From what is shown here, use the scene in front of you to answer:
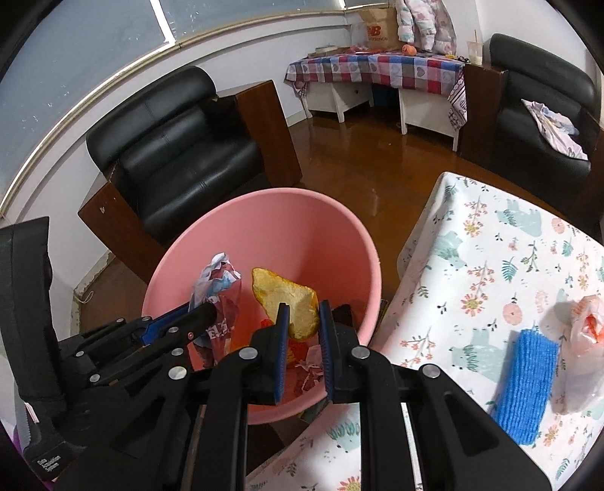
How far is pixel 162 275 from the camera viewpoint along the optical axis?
0.219 metres

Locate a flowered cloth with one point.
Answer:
(491,264)

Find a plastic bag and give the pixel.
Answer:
(583, 348)

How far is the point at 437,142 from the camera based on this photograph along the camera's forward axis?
1.125 m

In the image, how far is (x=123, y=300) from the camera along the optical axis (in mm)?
981

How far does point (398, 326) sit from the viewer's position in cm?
15.8

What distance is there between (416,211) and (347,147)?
0.658 metres

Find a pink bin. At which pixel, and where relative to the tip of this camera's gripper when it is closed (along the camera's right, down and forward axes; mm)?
(302,227), offset (-2, -61, 131)

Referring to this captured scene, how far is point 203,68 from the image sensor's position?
1.052 metres

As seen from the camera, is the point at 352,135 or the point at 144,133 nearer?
the point at 144,133

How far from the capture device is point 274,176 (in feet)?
3.368

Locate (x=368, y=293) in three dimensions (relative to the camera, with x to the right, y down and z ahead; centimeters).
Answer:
(4.4, 3.0, 15.0)

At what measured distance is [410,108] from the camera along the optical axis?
1082mm

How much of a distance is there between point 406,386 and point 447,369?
104 millimetres

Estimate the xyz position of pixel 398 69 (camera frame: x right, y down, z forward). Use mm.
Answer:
(513, -968, 895)

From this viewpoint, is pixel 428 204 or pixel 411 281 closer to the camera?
pixel 411 281

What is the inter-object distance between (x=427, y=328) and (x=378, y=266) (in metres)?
0.064

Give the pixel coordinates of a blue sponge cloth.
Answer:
(527, 382)

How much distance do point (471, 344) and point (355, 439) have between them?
0.363 feet

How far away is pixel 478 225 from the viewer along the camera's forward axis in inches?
7.53
